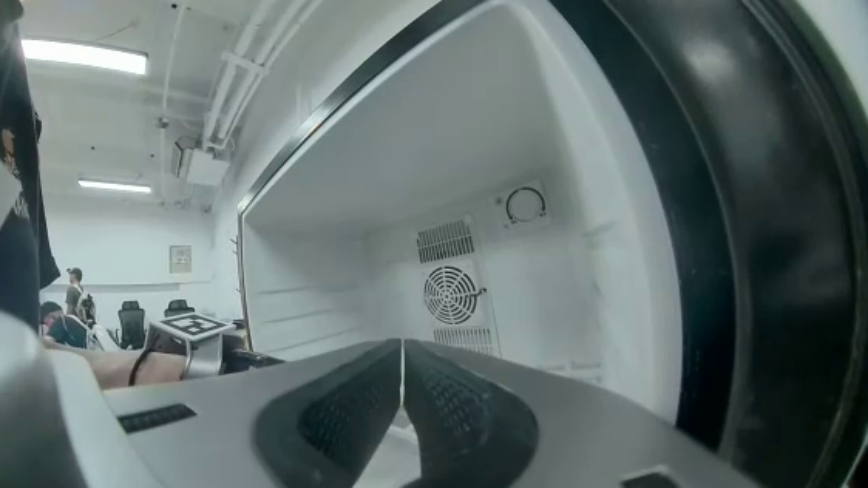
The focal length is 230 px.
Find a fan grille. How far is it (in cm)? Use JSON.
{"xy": [453, 292], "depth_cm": 30.2}
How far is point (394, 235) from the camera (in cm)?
38.2
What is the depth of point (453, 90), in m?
0.13
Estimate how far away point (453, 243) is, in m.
0.32
